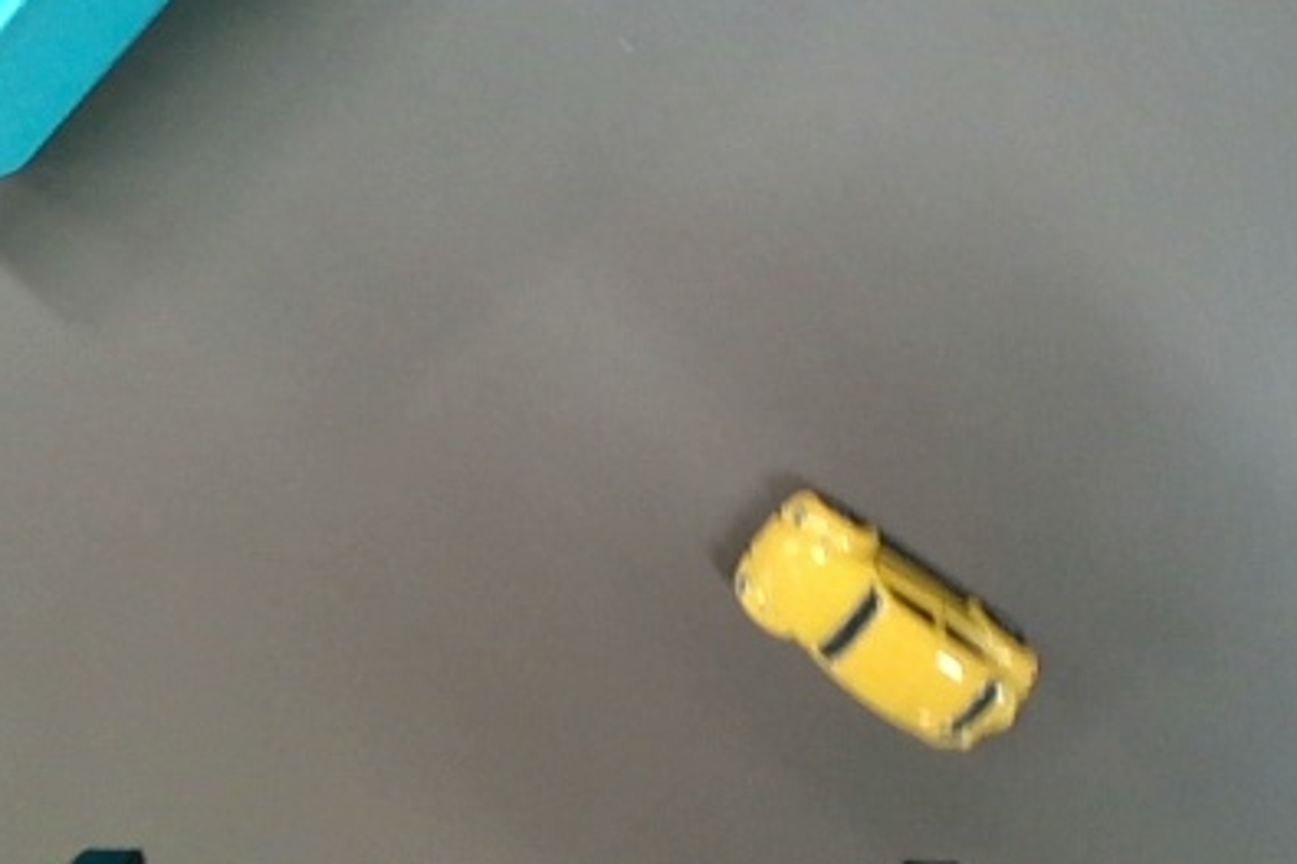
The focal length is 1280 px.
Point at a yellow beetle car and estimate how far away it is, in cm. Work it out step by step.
Location: (888, 622)
Edge pixels: (751, 535), (1016, 718)
Span in pixels = √((1016 - 751)² + (718 - 535)²) = 322 px
True span ≈ 11.0 cm
Depth = focal length × true span / span in pixels = 1280 × 11.0 / 322 = 43.7 cm
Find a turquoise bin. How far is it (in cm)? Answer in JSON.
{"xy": [41, 14], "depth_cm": 34.1}
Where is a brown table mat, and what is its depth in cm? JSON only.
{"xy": [1252, 142], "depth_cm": 38.0}
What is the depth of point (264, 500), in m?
0.475
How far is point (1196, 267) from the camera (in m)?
0.394
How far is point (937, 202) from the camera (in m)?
0.401
